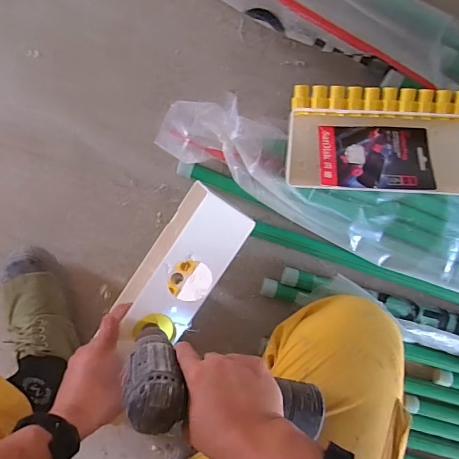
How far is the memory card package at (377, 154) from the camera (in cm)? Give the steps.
Edges: (318, 156), (430, 160)
True size ≈ 15.1 cm
Size in pixels = √((430 - 318)² + (160 - 156)²) = 112 px
Focal length ≈ 400 px
Depth = focal length × true size / size in pixels = 400 × 15.1 / 112 = 53.9 cm
